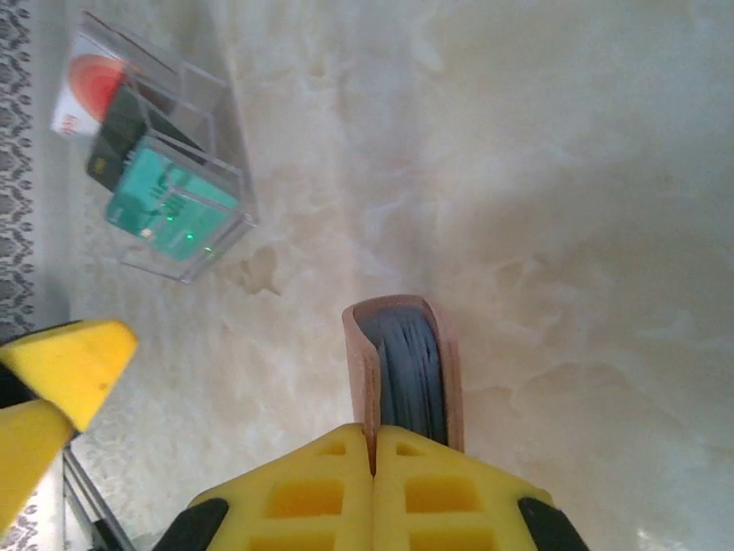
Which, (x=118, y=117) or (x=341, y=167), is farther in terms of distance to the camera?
(x=118, y=117)

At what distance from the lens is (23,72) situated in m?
0.630

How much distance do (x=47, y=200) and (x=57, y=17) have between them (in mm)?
267

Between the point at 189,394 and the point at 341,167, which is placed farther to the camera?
the point at 189,394

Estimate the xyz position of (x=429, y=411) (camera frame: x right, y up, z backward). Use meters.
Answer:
(0.015, -0.031, -0.106)

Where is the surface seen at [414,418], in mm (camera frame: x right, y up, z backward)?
(11, -32, -103)

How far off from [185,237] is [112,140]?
6.8 centimetres

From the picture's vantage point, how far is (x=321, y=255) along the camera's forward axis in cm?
21.3

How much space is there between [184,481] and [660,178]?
1.181 ft

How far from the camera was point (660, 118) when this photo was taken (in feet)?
0.369

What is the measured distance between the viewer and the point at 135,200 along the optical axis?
26.4 centimetres

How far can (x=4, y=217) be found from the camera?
62.3 cm

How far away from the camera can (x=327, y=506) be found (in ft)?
0.235

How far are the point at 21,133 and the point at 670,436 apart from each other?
0.807 m

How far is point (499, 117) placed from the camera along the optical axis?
0.475 feet

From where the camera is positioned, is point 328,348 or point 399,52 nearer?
point 399,52

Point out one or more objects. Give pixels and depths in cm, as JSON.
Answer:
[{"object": "card holder", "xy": [396, 367], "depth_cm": 10.6}, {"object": "credit cards", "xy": [150, 172], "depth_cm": 24.2}]

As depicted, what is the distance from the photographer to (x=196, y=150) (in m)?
0.244
